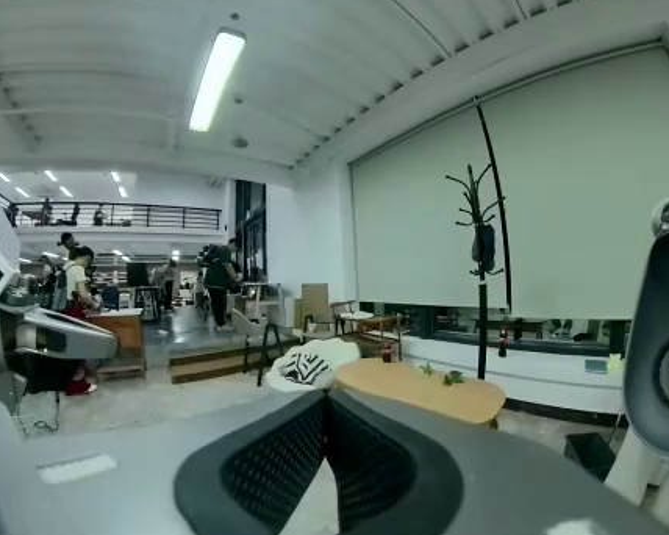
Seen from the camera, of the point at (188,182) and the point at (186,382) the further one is the point at (188,182).
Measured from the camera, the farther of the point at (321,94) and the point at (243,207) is the point at (243,207).
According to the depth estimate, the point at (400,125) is 2.24 metres from the camera.
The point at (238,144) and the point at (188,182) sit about 4.61 metres from each other.
